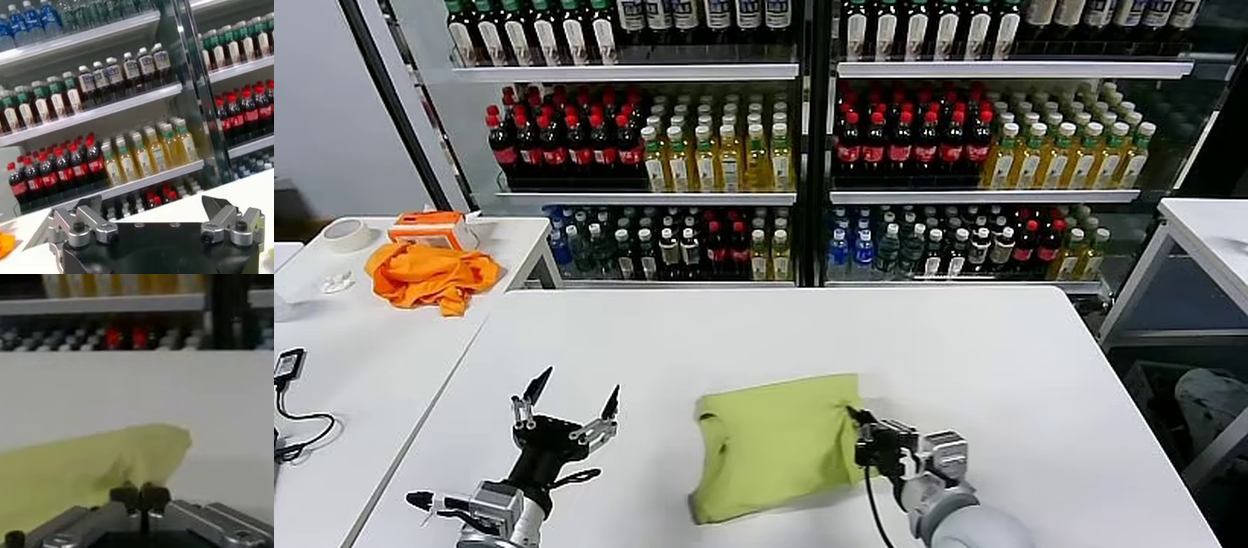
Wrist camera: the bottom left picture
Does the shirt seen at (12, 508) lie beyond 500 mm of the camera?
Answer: no
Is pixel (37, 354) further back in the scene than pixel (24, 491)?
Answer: yes
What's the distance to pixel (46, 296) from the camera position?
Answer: ~1141 mm
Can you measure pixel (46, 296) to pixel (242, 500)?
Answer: ~962 mm
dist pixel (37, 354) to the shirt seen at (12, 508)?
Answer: ~321 mm
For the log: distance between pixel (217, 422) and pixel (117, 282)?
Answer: ~750 mm
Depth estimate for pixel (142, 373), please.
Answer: ~512 mm
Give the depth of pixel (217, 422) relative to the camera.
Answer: ~408 mm
